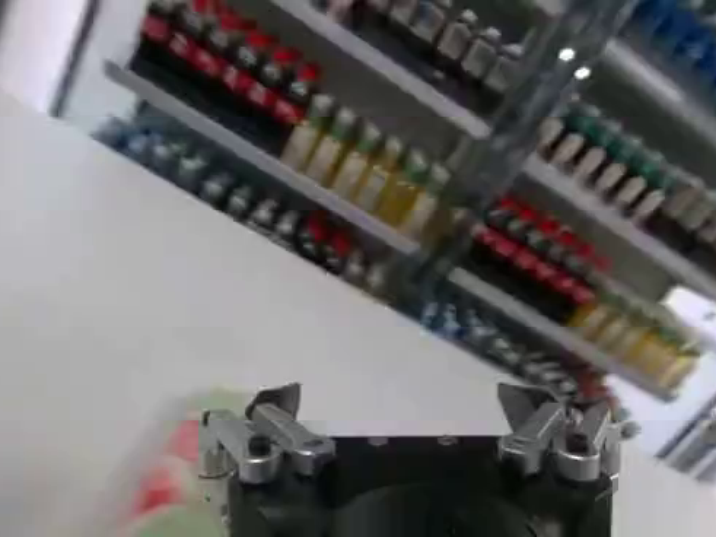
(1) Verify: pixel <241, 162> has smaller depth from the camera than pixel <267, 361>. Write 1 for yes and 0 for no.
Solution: 0
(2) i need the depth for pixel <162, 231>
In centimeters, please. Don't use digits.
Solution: forty-seven centimetres
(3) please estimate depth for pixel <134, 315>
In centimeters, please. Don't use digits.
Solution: thirty-four centimetres
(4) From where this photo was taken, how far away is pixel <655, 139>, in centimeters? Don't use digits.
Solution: one hundred fifty-five centimetres
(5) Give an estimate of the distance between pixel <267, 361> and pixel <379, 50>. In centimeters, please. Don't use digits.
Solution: one hundred six centimetres
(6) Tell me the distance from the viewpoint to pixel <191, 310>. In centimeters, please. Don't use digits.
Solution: thirty-eight centimetres
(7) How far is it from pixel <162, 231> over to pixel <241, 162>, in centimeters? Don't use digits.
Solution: one hundred four centimetres
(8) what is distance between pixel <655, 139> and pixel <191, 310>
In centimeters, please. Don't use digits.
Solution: one hundred sixty-eight centimetres
